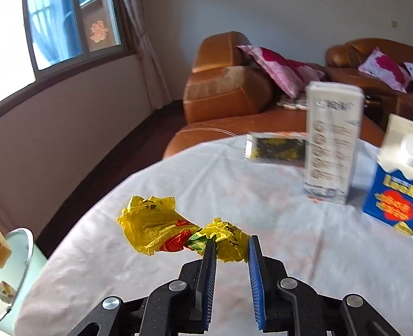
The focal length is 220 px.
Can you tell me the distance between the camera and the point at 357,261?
0.155 metres

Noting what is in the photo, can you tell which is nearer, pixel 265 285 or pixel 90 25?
pixel 265 285

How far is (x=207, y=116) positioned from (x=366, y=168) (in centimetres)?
95.1

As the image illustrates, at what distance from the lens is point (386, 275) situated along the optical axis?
13.2 centimetres

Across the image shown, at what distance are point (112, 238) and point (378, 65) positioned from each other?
2.281 m

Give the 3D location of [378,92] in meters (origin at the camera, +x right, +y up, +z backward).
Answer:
(1.308, 0.636, -1.238)

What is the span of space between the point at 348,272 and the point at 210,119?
3.466 feet

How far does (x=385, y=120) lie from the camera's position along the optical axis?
4.285 ft

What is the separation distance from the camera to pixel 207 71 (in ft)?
3.958

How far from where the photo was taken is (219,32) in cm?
217.1

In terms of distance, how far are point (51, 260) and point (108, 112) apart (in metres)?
1.873

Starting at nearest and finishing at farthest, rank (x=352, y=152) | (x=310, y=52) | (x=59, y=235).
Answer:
(x=352, y=152) → (x=59, y=235) → (x=310, y=52)

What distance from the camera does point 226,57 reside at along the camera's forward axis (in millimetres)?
1212

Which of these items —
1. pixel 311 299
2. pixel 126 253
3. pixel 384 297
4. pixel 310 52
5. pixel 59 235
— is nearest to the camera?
pixel 311 299

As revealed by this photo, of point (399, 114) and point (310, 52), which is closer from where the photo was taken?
point (399, 114)

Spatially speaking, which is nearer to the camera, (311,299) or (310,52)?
(311,299)

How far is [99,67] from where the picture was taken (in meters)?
1.654

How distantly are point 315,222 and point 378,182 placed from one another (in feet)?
0.273

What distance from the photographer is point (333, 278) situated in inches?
5.92

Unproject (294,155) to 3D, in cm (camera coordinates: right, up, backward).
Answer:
(12.3, 2.0, -29.4)

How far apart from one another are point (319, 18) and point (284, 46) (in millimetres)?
556

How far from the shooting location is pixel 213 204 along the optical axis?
0.262 m

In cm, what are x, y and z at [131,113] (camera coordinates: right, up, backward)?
(-79.2, 58.3, -216.7)
